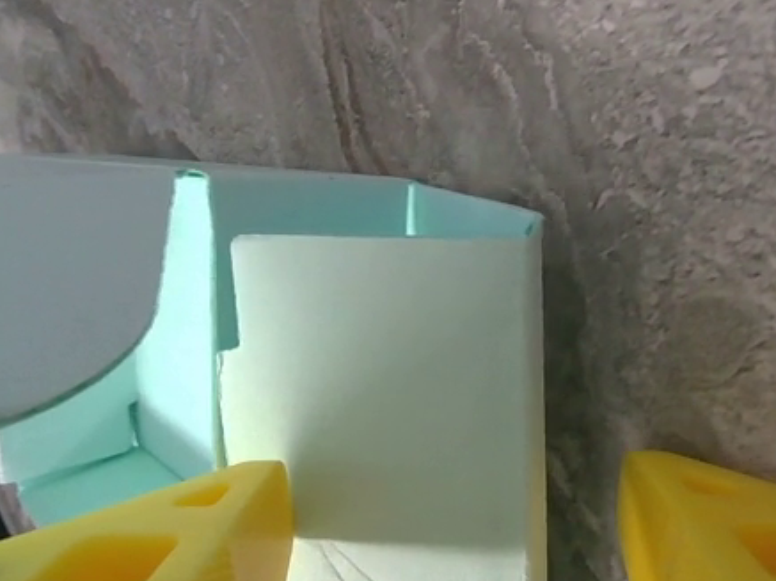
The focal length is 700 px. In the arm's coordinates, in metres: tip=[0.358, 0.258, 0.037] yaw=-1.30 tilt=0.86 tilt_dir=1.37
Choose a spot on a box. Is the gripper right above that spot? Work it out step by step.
Box: at (382, 384)
Where the gripper would land: (454, 487)
Error right in the picture ≈ -0.005 m
Error up in the picture ≈ 0.015 m
Picture right, in the arm's axes = (cos(yaw), sin(yaw)) = (cos(-1.30), sin(-1.30)) = (0.267, -0.964)
Picture up, in the arm's axes = (-sin(yaw), cos(yaw)) = (0.964, 0.267)
Move = error right × picture right + error up × picture up = -0.005 × (0.267, -0.964) + 0.015 × (0.964, 0.267) = (0.013, 0.009) m
Target = tip + move = (0.358, 0.258) + (0.013, 0.009) = (0.371, 0.267) m
Distance to move = √(0.013² + 0.009²) = 0.016 m
Lined up (within 0.02 m)? 0.016 < 0.02, so yes
